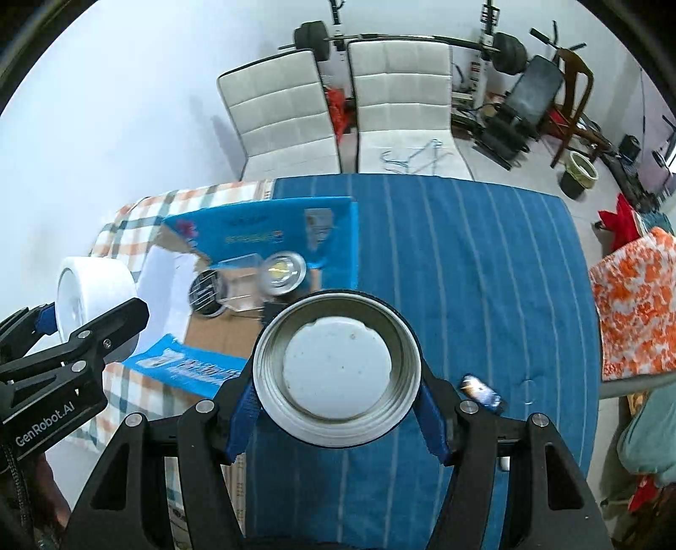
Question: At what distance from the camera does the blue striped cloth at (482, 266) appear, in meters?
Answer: 0.362 meters

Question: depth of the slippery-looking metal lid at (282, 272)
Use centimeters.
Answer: 34.5 centimeters

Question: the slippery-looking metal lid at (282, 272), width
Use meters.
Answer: 0.066 meters

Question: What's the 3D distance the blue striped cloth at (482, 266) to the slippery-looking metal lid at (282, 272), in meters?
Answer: 0.303 meters

